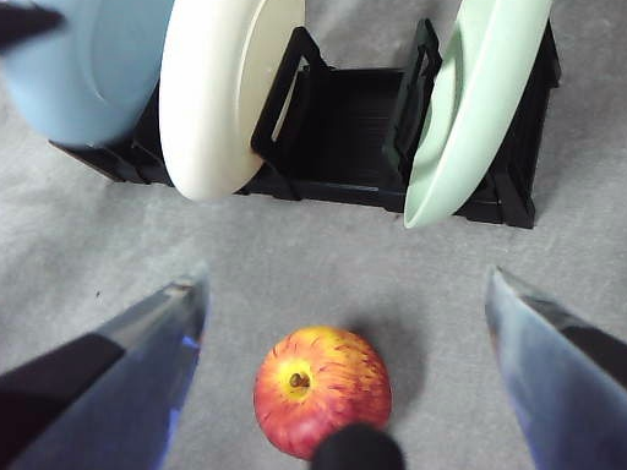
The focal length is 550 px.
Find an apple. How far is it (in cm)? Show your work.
Location: (321, 382)
Endpoints: (256, 415), (381, 361)
Size in pixels = √((381 - 256)² + (415 - 361)²) = 136 px
Physical size ≈ 7.3 cm
Distance from the camera = focal length · physical size / size in pixels = 550 · 7.3 / 136 = 29.5 cm
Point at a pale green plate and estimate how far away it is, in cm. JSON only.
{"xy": [506, 3], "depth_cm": 21.4}
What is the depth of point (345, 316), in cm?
37.1
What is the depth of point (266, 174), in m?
0.42
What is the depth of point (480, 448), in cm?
30.2
